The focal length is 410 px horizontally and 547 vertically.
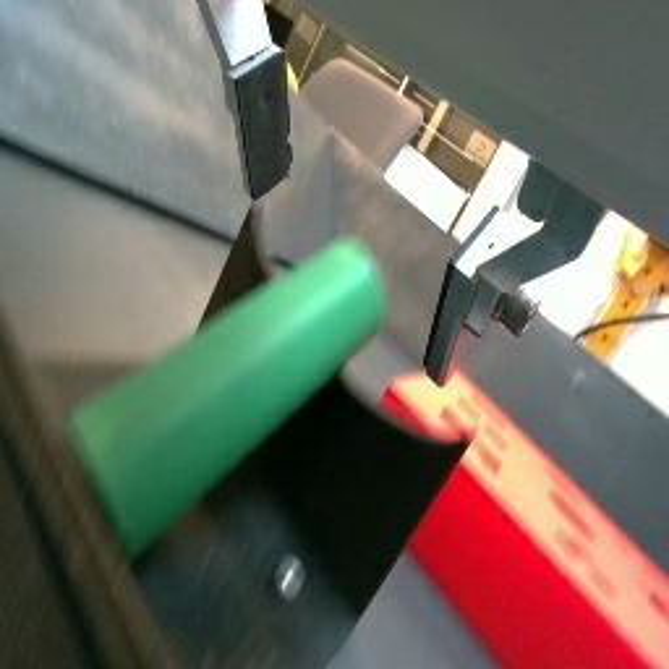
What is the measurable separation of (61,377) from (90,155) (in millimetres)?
203

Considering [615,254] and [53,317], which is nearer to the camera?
[53,317]

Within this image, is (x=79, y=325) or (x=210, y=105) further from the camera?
(x=210, y=105)

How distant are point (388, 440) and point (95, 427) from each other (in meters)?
0.094

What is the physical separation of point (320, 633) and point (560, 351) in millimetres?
478

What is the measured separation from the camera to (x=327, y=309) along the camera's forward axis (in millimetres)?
134

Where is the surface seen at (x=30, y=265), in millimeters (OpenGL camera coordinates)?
(-138, 24, -188)

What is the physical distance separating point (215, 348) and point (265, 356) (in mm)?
14

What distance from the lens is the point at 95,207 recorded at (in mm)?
278

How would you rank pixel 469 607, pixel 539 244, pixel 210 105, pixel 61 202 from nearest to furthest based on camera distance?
pixel 539 244
pixel 469 607
pixel 61 202
pixel 210 105

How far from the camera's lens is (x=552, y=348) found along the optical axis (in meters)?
0.512

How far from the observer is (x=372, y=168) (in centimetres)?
65.3

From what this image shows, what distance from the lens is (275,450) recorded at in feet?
0.556

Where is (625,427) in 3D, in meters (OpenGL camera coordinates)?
(0.346, -0.081, -0.467)

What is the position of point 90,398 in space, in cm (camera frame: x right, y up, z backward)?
(-8.5, -1.7, -14.5)

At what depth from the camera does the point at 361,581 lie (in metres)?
0.151

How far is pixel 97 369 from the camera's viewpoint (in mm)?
158

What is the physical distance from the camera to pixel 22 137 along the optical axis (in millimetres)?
257

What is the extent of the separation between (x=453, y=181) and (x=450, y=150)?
2.592 ft

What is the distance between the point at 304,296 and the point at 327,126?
0.592 m

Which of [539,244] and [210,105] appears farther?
[210,105]

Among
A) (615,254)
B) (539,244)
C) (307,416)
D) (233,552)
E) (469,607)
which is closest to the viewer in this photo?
(539,244)

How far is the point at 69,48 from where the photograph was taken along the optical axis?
0.955 ft
